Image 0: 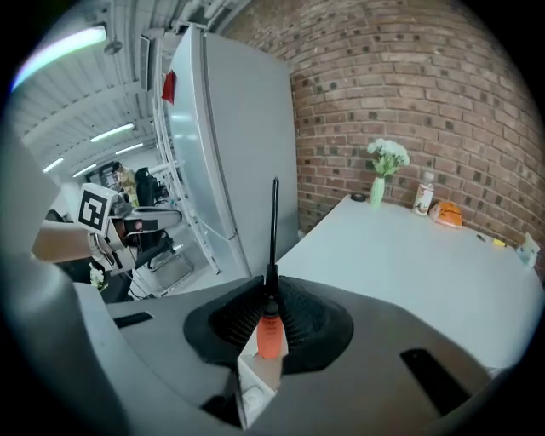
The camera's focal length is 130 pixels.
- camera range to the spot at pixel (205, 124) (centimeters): 32.0
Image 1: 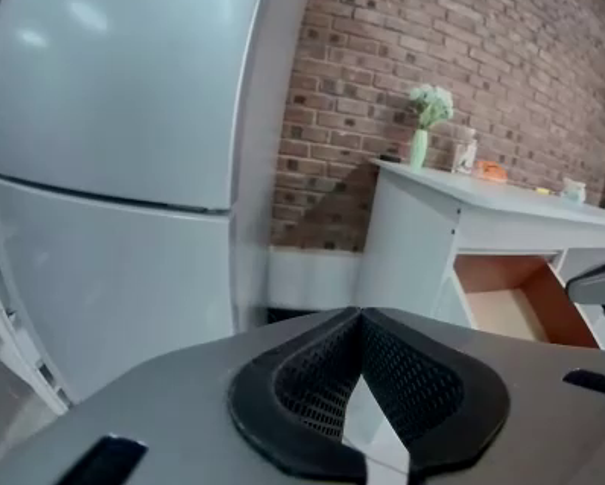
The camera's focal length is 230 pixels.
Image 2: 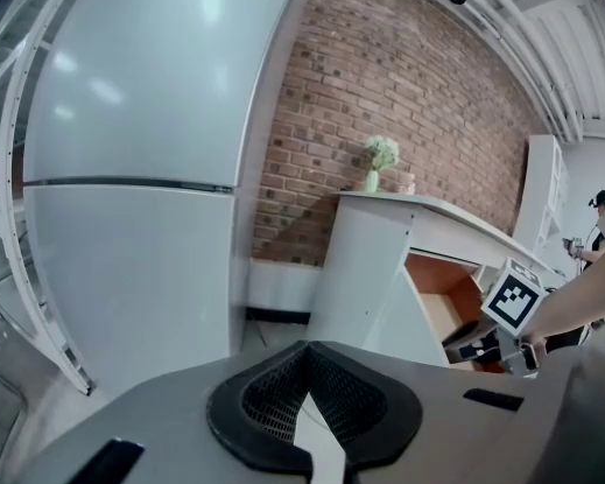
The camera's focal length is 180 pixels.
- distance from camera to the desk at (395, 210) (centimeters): 34.6
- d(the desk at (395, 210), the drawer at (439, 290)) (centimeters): 29.2
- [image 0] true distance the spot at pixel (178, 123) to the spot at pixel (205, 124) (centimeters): 25.5
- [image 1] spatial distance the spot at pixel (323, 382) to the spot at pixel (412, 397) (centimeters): 3.3
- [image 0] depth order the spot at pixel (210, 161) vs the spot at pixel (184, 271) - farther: spot at pixel (184, 271)
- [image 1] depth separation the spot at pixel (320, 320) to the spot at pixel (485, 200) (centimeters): 10.2
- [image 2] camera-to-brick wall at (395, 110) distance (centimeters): 72.2
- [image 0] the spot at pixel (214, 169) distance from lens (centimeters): 38.7
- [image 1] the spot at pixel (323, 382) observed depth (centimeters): 8.5
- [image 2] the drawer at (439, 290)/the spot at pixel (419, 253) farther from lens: drawer at (439, 290)
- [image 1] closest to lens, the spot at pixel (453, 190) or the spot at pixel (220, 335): spot at pixel (453, 190)
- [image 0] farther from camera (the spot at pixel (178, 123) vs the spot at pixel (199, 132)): spot at pixel (178, 123)
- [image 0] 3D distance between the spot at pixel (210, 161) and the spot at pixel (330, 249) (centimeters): 44.5
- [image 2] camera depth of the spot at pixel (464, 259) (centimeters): 32.7
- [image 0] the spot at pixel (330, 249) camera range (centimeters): 32.2
